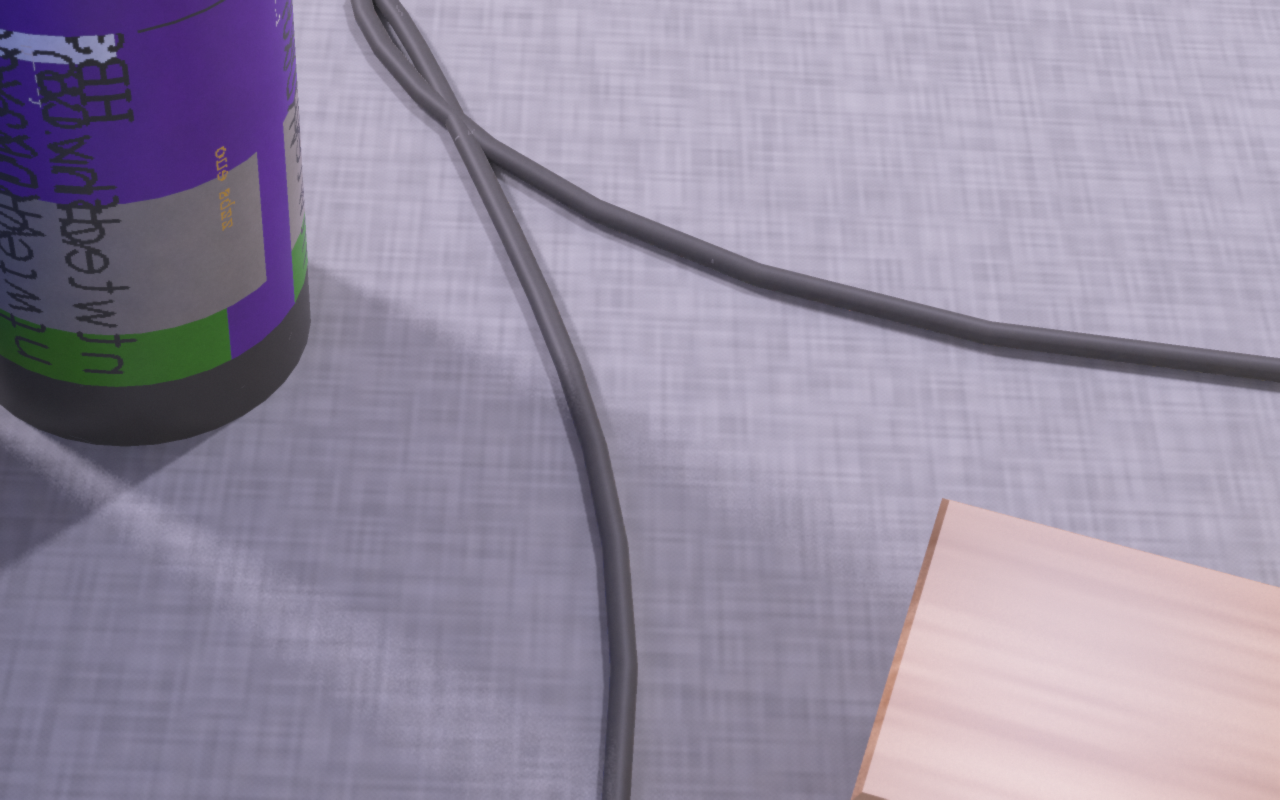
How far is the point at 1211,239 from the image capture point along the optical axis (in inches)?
18.65

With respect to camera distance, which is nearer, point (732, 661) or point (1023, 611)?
point (1023, 611)

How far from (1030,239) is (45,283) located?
188 millimetres

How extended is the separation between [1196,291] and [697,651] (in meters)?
0.131

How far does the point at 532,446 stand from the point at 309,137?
0.302ft

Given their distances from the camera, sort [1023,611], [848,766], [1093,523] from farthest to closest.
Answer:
[1093,523] > [848,766] > [1023,611]

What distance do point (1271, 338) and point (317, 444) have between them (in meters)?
0.177

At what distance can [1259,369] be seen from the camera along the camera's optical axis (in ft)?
1.459

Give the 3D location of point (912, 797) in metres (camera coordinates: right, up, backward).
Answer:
(0.035, -0.051, -0.314)

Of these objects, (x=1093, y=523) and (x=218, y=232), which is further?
(x=1093, y=523)

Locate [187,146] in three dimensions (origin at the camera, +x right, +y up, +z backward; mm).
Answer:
(-70, 39, -379)

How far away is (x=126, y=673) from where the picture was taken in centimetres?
38.9

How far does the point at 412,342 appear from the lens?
44.3 centimetres

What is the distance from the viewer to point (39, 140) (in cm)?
37.2

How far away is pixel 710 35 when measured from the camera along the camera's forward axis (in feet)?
1.669

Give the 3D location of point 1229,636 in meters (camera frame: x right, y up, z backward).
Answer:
(0.081, -0.032, -0.335)

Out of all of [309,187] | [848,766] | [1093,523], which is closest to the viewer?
[848,766]

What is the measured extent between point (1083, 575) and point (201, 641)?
0.143 meters

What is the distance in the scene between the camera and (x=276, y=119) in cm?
39.4

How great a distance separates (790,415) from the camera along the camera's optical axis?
43.5cm

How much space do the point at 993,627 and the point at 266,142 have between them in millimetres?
143

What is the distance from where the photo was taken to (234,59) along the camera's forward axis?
1.229ft
